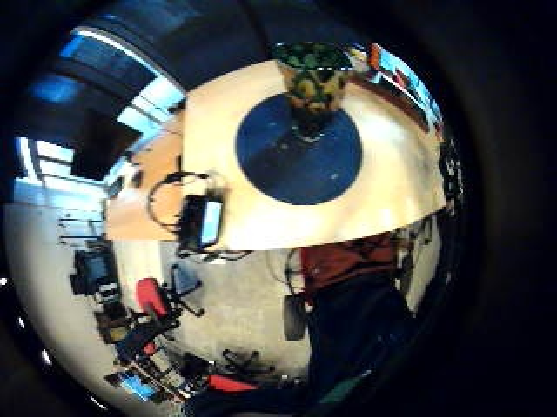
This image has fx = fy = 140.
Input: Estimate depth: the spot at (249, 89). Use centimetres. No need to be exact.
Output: It's roughly 34 centimetres from the lens.
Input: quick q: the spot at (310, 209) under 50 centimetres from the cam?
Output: Yes.
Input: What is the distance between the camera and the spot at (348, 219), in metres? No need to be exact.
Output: 0.26 metres, roughly.
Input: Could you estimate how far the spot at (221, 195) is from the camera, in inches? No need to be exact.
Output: Maybe 14 inches.
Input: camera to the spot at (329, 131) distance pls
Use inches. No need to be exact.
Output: Looks like 11 inches.
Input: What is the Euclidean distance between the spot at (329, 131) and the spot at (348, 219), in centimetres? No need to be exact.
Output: I get 23 centimetres.
